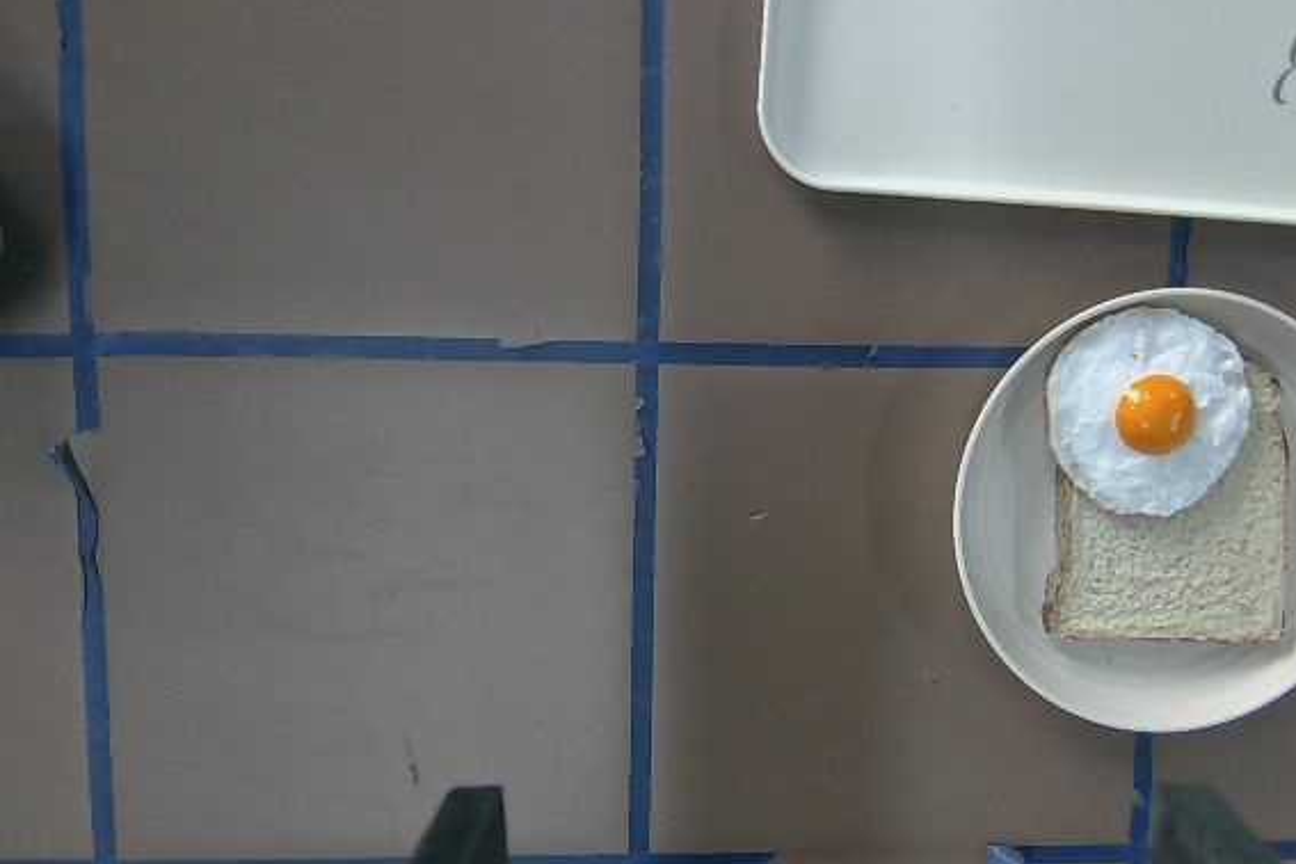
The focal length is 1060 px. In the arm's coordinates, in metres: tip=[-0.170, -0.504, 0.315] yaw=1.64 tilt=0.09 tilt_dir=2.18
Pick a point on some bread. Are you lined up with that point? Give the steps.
Bread: pixel (1196, 574)
Spot straight below the gripper: (714, 513)
Offset right in the picture: about 0.215 m
Offset up in the picture: about -0.032 m
Picture right, in the arm's axes = (cos(yaw), sin(yaw)) = (cos(1.64), sin(1.64)) = (-0.069, 0.998)
Picture up, in the arm's axes = (-sin(yaw), cos(yaw)) = (-0.998, -0.069)
Move = offset right * picture right + offset up * picture up = 0.215 * (-0.069, 0.998) + (-0.032) * (-0.998, -0.069) = (0.017, 0.217) m
Target = tip + move = (-0.170, -0.504) + (0.017, 0.217) = (-0.153, -0.287) m
Distance to move = sqrt(0.017^2 + 0.217^2) = 0.218 m
Lined up (within 0.02 m)? 0.218 >= 0.02, so no
